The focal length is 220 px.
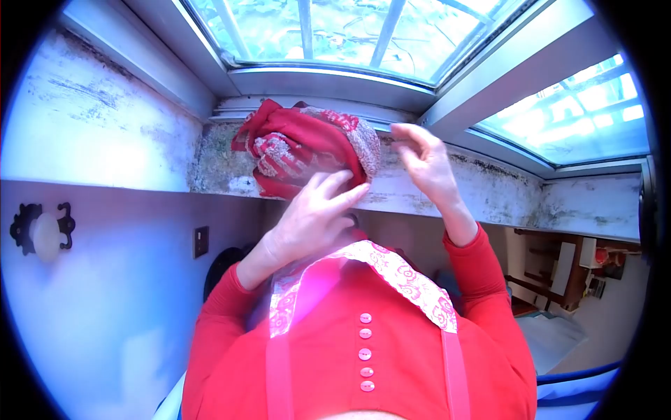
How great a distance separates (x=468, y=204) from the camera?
0.38m

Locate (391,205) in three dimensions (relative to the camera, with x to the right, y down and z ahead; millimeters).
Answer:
(115, -8, 372)

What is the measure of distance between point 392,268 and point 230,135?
34.9cm

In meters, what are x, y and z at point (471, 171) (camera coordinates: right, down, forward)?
(0.300, -0.080, 0.371)

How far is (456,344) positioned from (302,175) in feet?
0.99

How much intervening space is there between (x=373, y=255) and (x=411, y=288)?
65mm

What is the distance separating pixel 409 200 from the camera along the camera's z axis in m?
0.37

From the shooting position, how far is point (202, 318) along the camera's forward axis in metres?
0.28

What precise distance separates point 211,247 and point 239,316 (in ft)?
1.43

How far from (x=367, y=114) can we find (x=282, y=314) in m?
0.34

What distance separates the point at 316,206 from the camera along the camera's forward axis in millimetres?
263

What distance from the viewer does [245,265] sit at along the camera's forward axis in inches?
11.29

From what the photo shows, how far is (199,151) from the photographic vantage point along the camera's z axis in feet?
1.14

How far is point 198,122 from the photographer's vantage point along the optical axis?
32.2 centimetres

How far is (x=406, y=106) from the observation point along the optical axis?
33.8cm

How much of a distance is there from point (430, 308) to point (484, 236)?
150mm

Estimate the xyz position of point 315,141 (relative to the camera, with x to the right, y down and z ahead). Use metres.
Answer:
(-0.016, -0.095, 0.293)

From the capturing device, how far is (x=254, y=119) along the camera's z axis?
0.31m
